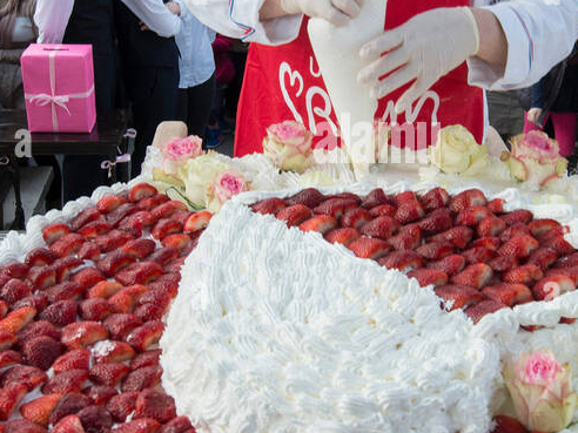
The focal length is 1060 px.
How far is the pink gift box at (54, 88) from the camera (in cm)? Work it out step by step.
Endpoints: (58, 44), (58, 132)
Real size ≈ 32.9 cm
Size in the image = 132 - 44 = 88 px
Depth = focal length * real size / size in the image = 1060 * 32.9 / 88 = 396.3 cm
